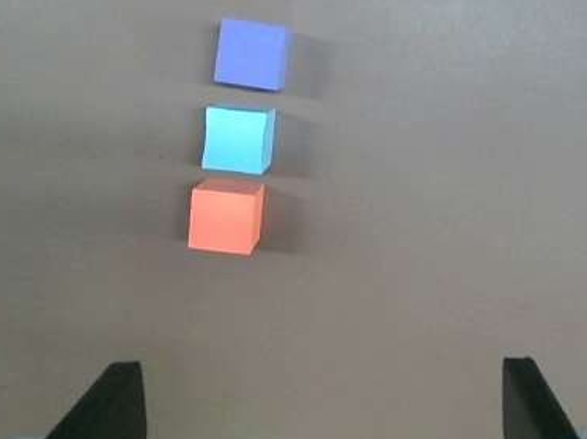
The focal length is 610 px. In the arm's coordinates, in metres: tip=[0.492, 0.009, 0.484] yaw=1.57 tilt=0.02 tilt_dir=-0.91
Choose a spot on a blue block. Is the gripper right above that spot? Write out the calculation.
Blue block: at (254, 47)
Spot straight below the gripper: (358, 145)
Gap right in the picture: about -0.095 m
Gap up in the picture: about 0.102 m
Picture right, in the arm's axes = (cos(yaw), sin(yaw)) = (cos(1.57), sin(1.57)) = (0.001, 1.000)
Picture up, in the arm's axes = (-sin(yaw), cos(yaw)) = (-1.000, 0.001)
Move = gap right * picture right + gap up * picture up = -0.095 * (0.001, 1.000) + 0.102 * (-1.000, 0.001) = (-0.102, -0.095) m
Target = tip + move = (0.492, 0.009) + (-0.102, -0.095) = (0.390, -0.086) m
Distance to move = sqrt((-0.102)^2 + (-0.095)^2) = 0.139 m
Lined up (within 0.02 m)? 0.139 >= 0.02, so no
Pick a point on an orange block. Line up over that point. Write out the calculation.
Orange block: at (225, 208)
Spot straight below the gripper: (358, 145)
Gap right in the picture: about -0.129 m
Gap up in the picture: about -0.052 m
Picture right, in the arm's axes = (cos(yaw), sin(yaw)) = (cos(1.57), sin(1.57)) = (0.001, 1.000)
Picture up, in the arm's axes = (-sin(yaw), cos(yaw)) = (-1.000, 0.001)
Move = gap right * picture right + gap up * picture up = -0.129 * (0.001, 1.000) + (-0.052) * (-1.000, 0.001) = (0.052, -0.129) m
Target = tip + move = (0.492, 0.009) + (0.052, -0.129) = (0.544, -0.120) m
Distance to move = sqrt(0.052^2 + (-0.129)^2) = 0.139 m
Lined up before moving (within 0.02 m)? 0.139 >= 0.02, so no
